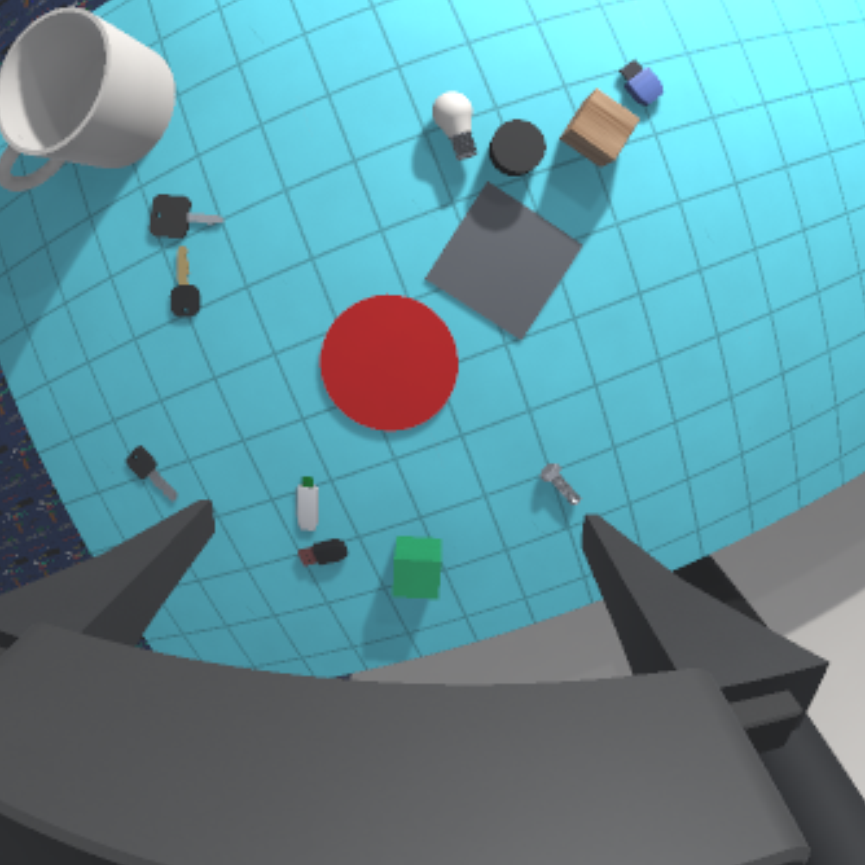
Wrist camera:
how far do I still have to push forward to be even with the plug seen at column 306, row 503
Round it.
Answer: 21 centimeters in the pointing direction.
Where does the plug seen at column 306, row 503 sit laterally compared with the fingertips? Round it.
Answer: About 8 centimeters left.
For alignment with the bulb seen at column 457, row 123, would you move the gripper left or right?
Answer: Easy: right.
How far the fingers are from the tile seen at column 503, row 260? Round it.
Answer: I'd put it at 23 centimeters.
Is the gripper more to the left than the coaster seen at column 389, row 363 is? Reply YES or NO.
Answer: NO.
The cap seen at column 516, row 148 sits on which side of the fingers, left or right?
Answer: Going by the photo, right.
